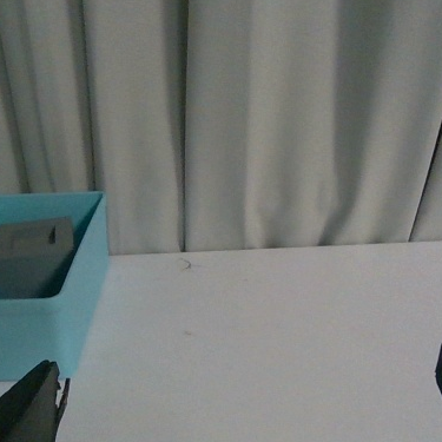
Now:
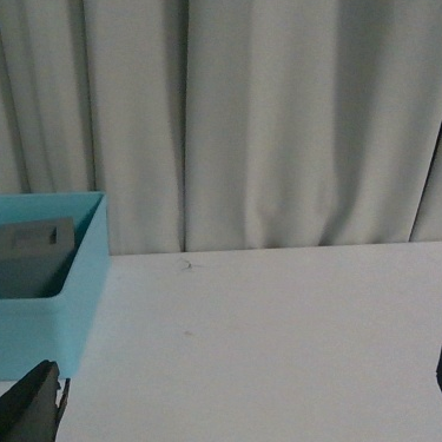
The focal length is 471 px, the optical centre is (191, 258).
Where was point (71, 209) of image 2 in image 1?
[70, 208]
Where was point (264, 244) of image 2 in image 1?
[264, 244]
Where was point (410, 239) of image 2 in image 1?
[410, 239]
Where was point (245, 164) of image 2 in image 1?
[245, 164]
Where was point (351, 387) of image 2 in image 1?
[351, 387]
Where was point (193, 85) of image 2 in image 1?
[193, 84]
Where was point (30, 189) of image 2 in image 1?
[29, 188]
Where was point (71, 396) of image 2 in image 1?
[71, 396]
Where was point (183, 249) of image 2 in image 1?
[182, 249]
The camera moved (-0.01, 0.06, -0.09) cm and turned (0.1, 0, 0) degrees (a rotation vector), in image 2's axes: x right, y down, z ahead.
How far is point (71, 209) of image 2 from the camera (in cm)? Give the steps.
In image 1: (70, 208)
Lens distortion: small
With the camera's turn undone = (70, 208) rotated by (-0.1, 0, 0) degrees = (70, 209)
Shift in x = 70 − 71 = -1 px, too small to triangulate
Depth ≈ 59.8 cm
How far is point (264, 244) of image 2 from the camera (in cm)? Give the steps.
In image 1: (264, 244)
Lens distortion: small
With the camera's turn undone = (264, 244) rotated by (-0.1, 0, 0) degrees = (264, 245)
Shift in y = 245 − 244 = 1 px, too small to triangulate
Depth ≈ 68.1 cm
